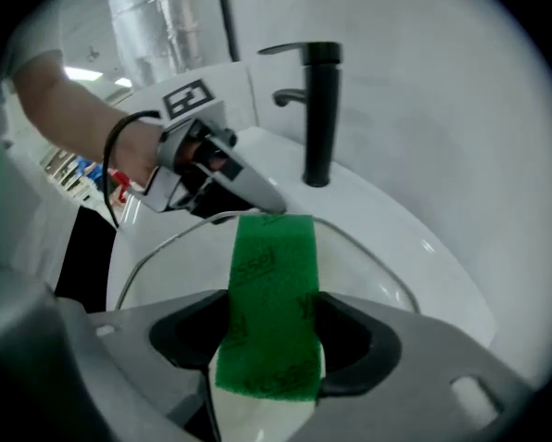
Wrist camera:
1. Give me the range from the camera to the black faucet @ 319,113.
12.8 cm
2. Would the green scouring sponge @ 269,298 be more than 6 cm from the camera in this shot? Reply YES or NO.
YES
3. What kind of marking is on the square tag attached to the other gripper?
It has a blocky black-and-white pattern, like a fiducial marker.
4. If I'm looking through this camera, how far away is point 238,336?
7.3 cm
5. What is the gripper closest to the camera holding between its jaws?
A green scouring sponge.
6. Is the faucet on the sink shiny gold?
No, it's black.
